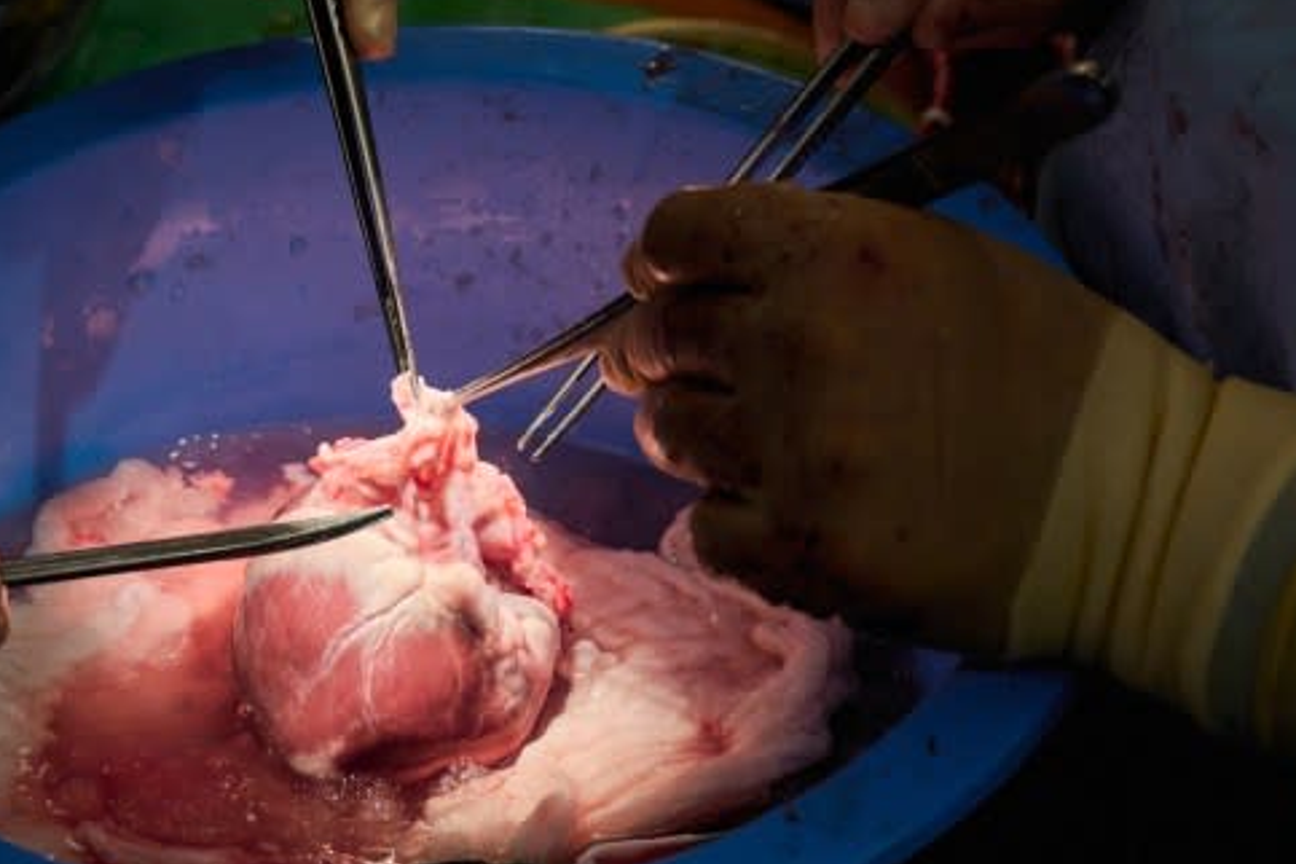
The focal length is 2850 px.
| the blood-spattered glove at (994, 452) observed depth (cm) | 66.6 |
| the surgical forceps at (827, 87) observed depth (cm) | 79.2 |
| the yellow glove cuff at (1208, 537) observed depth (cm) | 64.8 |
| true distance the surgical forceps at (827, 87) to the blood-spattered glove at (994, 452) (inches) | 6.3 |
